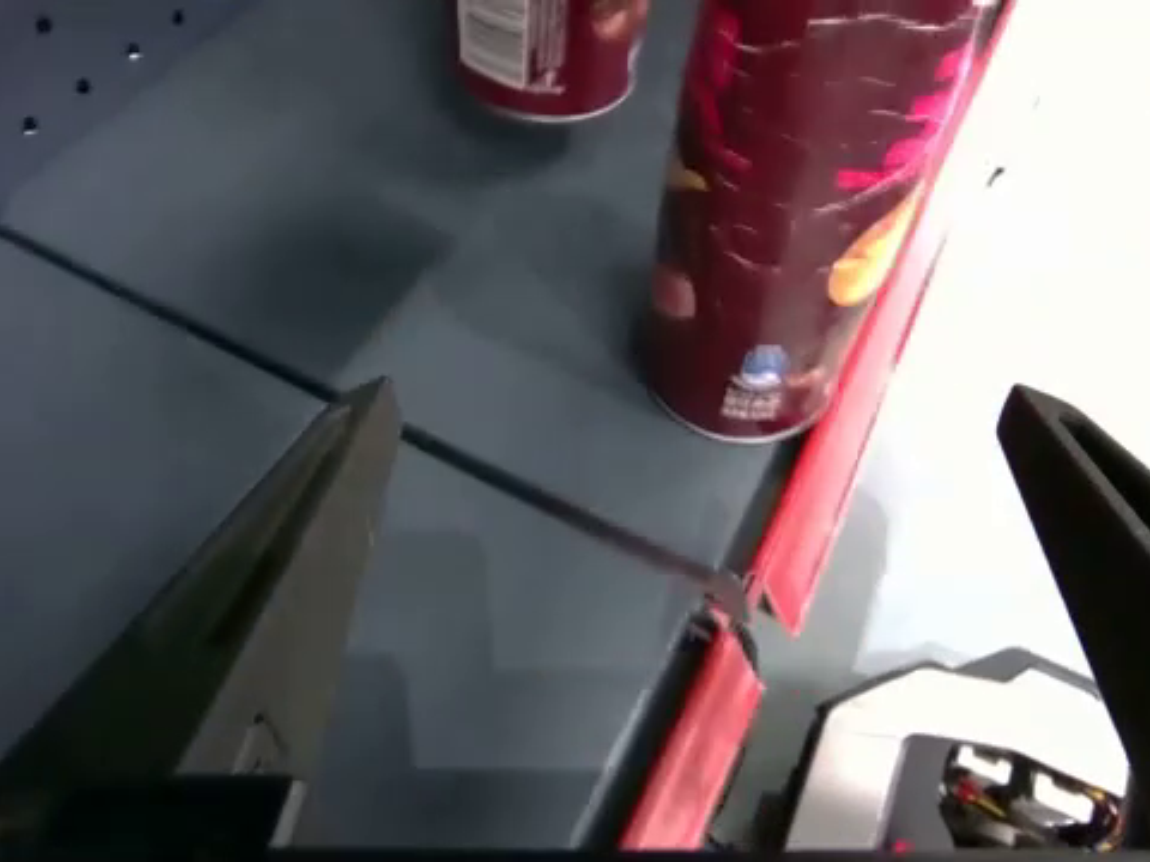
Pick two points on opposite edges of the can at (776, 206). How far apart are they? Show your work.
Physical size: about 6.0 cm
Endpoints: (666, 186), (907, 230)
Size in pixels = sqrt((907 - 666)^2 + (230 - 186)^2) = 245 px
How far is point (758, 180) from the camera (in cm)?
17.4
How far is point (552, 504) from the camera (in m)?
0.24
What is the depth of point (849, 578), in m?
1.23
